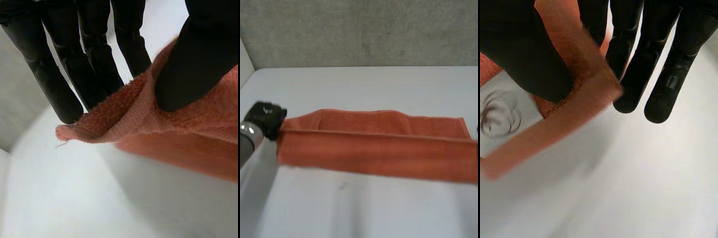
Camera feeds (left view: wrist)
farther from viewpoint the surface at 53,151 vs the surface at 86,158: The surface at 53,151
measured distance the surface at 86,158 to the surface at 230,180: 20.6 centimetres
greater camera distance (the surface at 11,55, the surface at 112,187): The surface at 11,55
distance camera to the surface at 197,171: 16.7 centimetres
